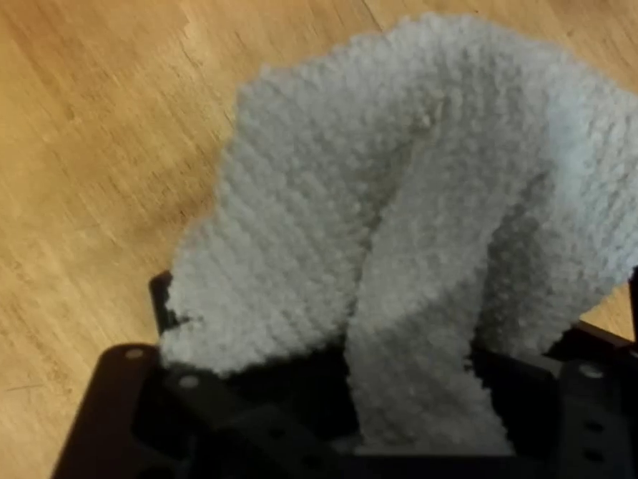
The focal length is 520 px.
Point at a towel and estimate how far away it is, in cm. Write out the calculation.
Pixel: (455, 187)
Opposite edges: (358, 414), (514, 33)
Apparent span = sqrt((514 - 358)^2 + (414 - 33)^2) = 412 px
Real span ≈ 8.6 cm
Depth = focal length * real span / apparent span = 520 * 8.6 / 412 = 10.9 cm
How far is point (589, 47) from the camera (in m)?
0.261
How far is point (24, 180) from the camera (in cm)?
26.4
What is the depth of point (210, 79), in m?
0.260
